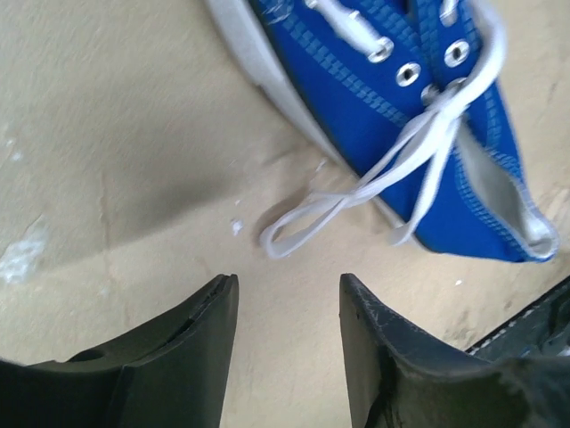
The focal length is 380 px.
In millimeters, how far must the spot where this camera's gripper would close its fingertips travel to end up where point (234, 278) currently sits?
20

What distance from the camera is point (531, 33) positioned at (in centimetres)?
24.0

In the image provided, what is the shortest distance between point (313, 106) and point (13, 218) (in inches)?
4.72

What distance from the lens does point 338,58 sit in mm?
144

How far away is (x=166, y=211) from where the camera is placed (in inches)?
6.74

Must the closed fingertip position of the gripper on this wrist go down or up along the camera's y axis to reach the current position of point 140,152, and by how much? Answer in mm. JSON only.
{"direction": "up", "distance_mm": 51}

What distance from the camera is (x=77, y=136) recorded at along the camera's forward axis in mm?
145

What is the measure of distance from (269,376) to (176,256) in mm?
111

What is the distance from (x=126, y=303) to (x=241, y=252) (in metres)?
0.058

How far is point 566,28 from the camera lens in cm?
25.5

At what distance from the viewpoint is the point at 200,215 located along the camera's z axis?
0.589 feet

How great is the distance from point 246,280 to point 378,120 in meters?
0.106

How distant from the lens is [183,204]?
174 mm

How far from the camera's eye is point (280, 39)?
135 millimetres

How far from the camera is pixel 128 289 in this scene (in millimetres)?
176

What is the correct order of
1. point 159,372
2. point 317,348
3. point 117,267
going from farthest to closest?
point 317,348 > point 117,267 > point 159,372

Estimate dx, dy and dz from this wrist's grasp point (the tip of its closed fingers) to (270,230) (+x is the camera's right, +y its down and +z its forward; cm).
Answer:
(-0.9, -1.8, 5.2)

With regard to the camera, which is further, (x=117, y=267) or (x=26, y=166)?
(x=117, y=267)

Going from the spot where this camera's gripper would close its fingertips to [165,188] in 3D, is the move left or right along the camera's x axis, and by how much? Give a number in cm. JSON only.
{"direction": "left", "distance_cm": 5.2}

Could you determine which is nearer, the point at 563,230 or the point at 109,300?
the point at 109,300

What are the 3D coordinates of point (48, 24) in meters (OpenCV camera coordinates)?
(-0.077, -0.062, 0.129)

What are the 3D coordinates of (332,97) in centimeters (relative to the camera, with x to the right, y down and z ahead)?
(1.9, -4.6, 15.3)

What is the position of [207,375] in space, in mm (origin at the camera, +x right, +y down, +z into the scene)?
(-20, 42, 101)

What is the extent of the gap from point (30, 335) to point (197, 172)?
9.7 cm

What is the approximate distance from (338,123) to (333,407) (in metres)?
0.227

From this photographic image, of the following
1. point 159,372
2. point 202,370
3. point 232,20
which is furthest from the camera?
point 232,20

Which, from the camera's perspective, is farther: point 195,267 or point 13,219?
point 195,267
